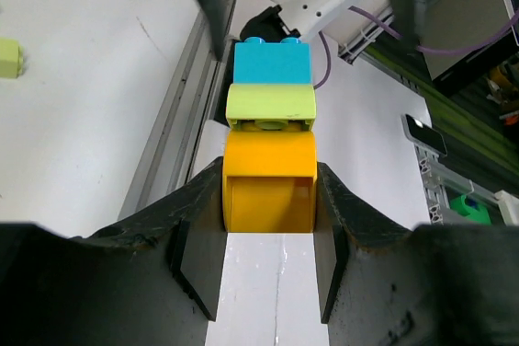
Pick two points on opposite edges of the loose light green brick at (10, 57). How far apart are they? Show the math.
True size: about 4.4 cm
Edges: (10, 39), (10, 78)
Size in pixels = 78 - 39 = 39 px
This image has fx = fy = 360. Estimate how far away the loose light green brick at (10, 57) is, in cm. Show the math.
Depth = focal length * true size / size in pixels = 360 * 4.4 / 39 = 40.6 cm
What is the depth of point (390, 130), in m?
0.849
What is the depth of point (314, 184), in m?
0.126
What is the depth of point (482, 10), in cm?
360.1
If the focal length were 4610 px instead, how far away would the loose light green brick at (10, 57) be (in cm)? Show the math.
Depth = focal length * true size / size in pixels = 4610 * 4.4 / 39 = 520.1 cm
